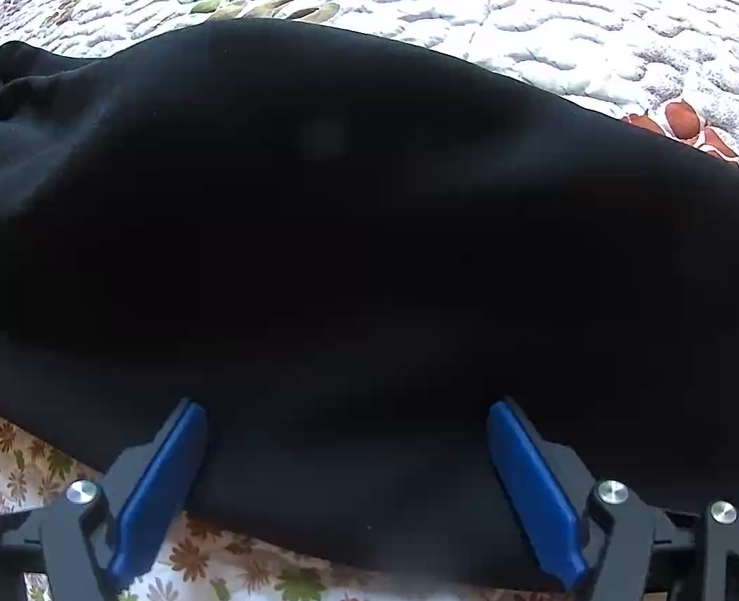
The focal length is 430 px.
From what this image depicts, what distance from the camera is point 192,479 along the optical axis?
0.307 feet

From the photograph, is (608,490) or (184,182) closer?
(608,490)

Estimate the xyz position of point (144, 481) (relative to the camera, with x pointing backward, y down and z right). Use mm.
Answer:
(-72, 36, -44)

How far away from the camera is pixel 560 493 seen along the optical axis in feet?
0.23

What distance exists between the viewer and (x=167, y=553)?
0.351 ft

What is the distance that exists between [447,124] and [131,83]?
92 mm

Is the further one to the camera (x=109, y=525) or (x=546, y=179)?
(x=546, y=179)

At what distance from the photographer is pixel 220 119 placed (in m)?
0.10

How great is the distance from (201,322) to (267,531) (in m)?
0.06

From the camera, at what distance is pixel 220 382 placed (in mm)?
111

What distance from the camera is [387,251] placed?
0.10 meters

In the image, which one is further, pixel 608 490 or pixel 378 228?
pixel 378 228

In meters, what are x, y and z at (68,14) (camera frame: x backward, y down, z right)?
(-0.225, -0.231, -0.238)

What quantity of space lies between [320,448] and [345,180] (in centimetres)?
6.7

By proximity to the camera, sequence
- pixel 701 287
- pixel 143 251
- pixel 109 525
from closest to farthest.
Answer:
pixel 109 525 < pixel 701 287 < pixel 143 251

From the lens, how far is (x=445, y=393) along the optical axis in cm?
10.5

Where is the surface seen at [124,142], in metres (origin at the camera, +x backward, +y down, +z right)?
(-0.098, -0.043, -0.066)

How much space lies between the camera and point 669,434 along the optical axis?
9.1 centimetres

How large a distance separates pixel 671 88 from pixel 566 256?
0.11 m

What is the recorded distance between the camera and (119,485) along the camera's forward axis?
0.07 m

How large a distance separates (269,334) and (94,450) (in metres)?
0.07

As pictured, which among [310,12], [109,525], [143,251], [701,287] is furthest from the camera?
[310,12]

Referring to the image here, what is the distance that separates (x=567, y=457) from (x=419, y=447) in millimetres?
38
